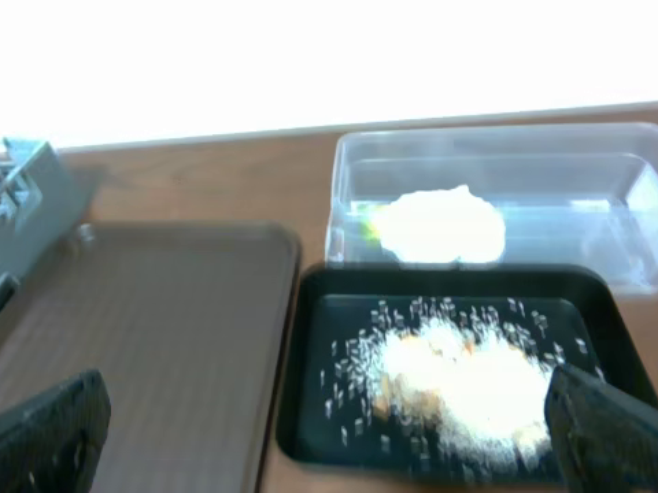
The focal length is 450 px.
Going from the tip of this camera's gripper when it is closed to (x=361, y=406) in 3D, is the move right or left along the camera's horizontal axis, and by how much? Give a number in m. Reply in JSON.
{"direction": "right", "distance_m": 0.029}

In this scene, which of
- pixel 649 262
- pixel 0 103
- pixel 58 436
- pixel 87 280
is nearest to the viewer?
pixel 58 436

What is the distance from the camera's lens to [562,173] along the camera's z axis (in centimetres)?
48.2

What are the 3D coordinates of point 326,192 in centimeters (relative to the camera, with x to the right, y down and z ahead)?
(-0.3, -6.9, 57.0)

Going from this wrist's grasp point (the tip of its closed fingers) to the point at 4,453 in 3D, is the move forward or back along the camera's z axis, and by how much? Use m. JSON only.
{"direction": "back", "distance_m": 0.026}

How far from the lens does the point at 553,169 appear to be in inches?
18.91

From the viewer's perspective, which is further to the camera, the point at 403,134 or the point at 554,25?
the point at 554,25

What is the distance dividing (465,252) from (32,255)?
475 millimetres

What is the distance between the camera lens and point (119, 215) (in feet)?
1.879

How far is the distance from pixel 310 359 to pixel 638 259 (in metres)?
0.314

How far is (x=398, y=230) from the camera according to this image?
1.413ft

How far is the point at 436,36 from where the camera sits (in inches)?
23.38

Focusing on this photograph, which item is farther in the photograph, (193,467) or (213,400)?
(213,400)

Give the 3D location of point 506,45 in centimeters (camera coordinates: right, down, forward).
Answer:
(24.1, -27.2, 60.4)

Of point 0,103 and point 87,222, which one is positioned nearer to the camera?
point 87,222

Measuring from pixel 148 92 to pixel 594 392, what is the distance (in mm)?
692

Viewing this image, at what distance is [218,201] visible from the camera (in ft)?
1.886

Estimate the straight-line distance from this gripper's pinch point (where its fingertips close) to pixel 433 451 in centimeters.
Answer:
28.5

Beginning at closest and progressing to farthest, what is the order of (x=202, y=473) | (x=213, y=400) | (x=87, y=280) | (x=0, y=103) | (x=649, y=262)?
(x=202, y=473) → (x=213, y=400) → (x=649, y=262) → (x=87, y=280) → (x=0, y=103)

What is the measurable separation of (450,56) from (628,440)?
0.630 metres

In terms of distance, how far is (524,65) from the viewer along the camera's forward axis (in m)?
0.623

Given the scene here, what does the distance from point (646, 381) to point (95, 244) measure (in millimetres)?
565

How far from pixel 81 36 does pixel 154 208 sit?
25.7 centimetres

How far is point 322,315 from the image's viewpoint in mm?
435

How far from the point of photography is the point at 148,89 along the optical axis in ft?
2.102

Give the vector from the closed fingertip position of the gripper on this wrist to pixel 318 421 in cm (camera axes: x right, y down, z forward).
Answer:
(-0.6, 10.8, 26.7)

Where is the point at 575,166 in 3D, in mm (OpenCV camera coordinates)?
(261, -85, 476)
